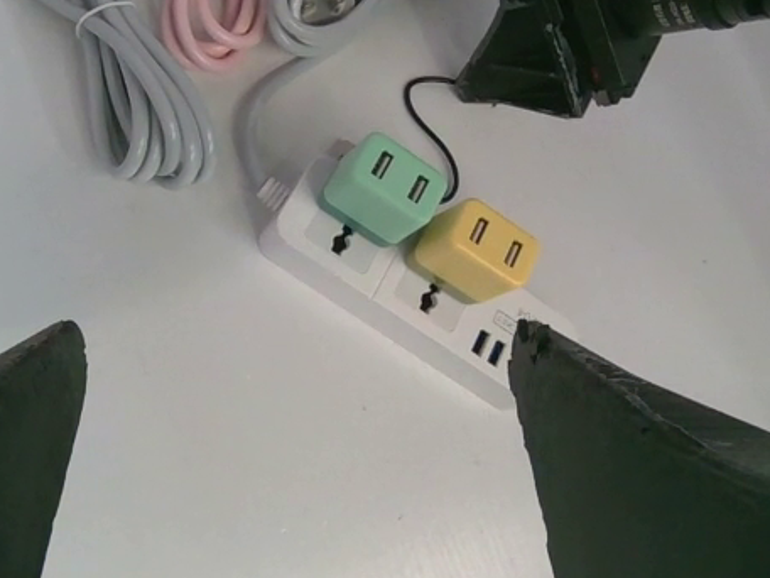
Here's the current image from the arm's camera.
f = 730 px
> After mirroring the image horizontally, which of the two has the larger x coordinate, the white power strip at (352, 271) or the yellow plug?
The white power strip
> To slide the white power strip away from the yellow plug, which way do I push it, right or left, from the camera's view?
Left
